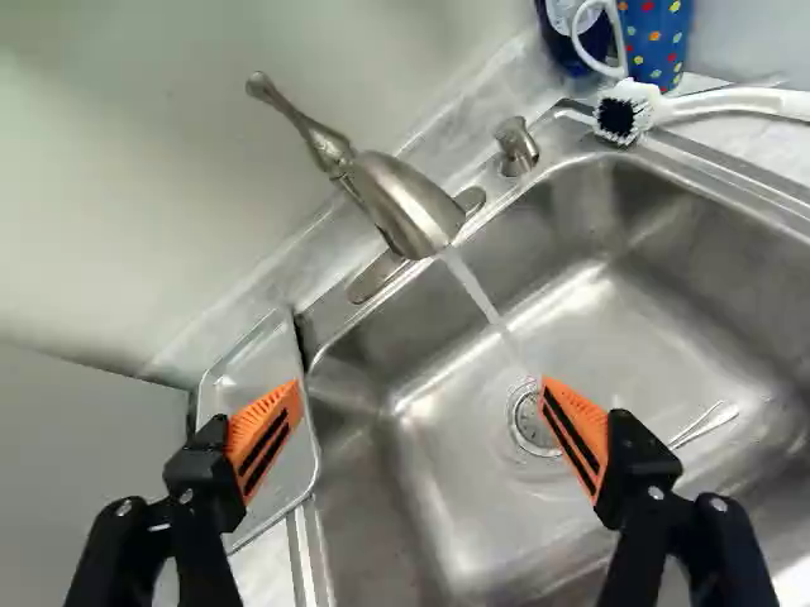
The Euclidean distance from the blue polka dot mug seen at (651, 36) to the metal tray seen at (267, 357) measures 26.3 inches.
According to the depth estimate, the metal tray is 20.7 inches from the camera.
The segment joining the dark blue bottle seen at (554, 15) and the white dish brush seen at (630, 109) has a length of 6.4 inches.
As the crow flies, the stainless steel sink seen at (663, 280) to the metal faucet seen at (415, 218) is 16.6 inches.
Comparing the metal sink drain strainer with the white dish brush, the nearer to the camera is the white dish brush.
